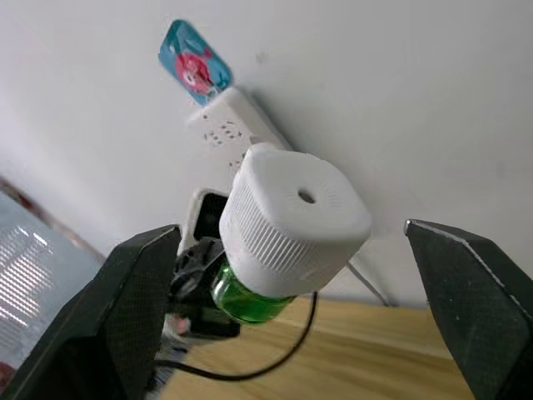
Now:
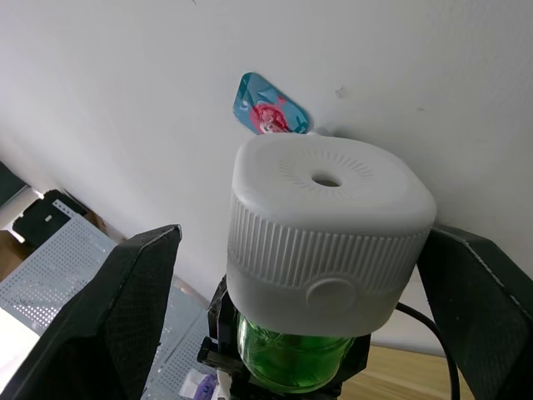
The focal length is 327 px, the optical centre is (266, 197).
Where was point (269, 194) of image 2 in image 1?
moved
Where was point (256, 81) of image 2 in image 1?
[186, 30]
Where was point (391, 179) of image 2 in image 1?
moved
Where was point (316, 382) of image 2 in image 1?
moved
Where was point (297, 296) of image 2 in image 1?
moved
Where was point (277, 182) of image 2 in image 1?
moved
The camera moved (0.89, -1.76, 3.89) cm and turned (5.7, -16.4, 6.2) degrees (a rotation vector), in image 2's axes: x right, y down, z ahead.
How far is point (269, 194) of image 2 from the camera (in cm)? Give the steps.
In image 1: it moved, so can't triangulate
Estimated depth ≈ 7.4 cm
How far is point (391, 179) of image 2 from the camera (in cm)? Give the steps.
In image 1: it moved, so can't triangulate
Estimated depth ≈ 8.9 cm
